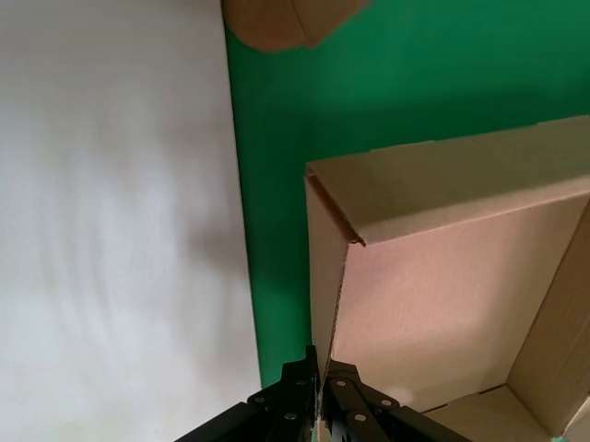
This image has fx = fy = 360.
(1) Guess how far the surface at (131, 238) is from the lens.
Solution: 7.4 inches.
(2) Find the depth of the surface at (50, 133).
Solution: 6.5 inches.
(3) Where along the depth axis is the surface at (271, 119), counting from the camera?
Solution: 7.3 inches.
(4) Of the surface at (118, 428) and the surface at (60, 159), which has the smaller depth?
Solution: The surface at (60, 159).
(5) Compute the depth of the surface at (117, 126) in camera coordinates.
Solution: 6.7 inches.
